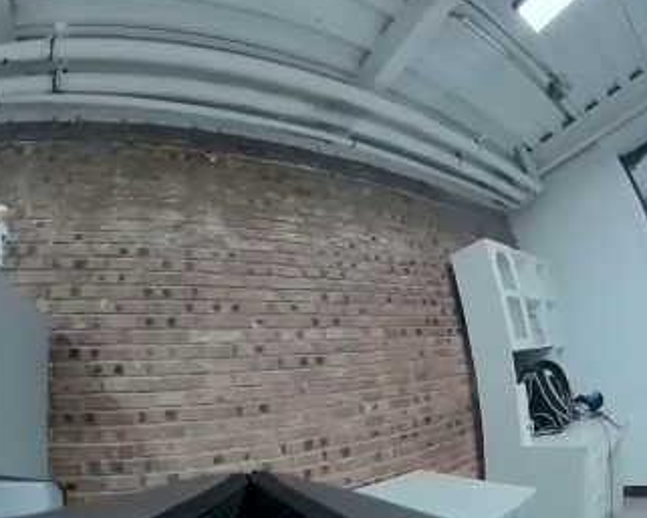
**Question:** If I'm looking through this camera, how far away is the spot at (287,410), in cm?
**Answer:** Roughly 109.4 cm from the viewpoint.

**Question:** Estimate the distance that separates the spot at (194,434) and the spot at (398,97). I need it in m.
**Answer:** Estimated: 2.191 m.

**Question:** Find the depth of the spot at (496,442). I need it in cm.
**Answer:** 142.0 cm or so.

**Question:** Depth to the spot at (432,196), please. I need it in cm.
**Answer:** Approximately 225.8 cm.

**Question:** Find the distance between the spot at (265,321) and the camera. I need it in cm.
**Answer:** 120.9 cm.

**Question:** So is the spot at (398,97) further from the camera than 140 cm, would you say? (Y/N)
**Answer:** Y

